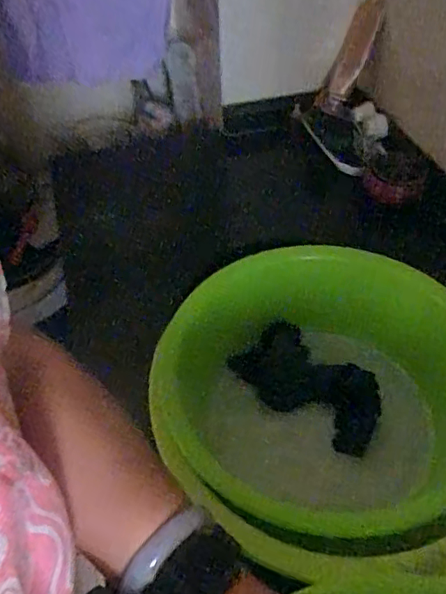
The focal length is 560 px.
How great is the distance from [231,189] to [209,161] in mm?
70

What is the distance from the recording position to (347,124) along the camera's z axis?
0.917 m

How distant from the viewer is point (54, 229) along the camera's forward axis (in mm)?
1236

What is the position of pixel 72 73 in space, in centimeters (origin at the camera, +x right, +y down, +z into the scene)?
(-29.6, -44.2, 110.8)

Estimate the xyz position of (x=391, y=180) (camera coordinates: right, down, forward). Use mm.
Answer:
(269, -187, 885)

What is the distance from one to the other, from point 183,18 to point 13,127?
0.420m

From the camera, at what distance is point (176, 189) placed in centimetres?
117.5

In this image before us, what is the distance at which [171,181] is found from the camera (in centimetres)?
116.8

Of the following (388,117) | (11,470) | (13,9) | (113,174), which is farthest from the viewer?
(113,174)

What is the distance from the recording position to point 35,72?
1108 mm

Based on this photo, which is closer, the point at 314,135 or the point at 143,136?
the point at 314,135

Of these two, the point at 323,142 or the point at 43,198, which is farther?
the point at 43,198

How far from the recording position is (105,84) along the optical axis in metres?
1.117

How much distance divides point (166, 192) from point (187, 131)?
13.8cm

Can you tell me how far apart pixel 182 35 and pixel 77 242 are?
49.4cm

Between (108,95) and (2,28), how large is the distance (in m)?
0.222

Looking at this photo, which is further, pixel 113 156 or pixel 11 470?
pixel 113 156

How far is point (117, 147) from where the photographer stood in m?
1.162

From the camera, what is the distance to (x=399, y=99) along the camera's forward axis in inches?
33.38

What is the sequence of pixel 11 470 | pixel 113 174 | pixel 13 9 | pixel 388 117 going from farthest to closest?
pixel 113 174 > pixel 13 9 > pixel 388 117 > pixel 11 470

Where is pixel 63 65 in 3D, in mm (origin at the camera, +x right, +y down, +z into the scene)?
(-314, -456, 1103)

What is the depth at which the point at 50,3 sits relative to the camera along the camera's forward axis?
1036 millimetres

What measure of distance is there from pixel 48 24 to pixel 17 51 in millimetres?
83
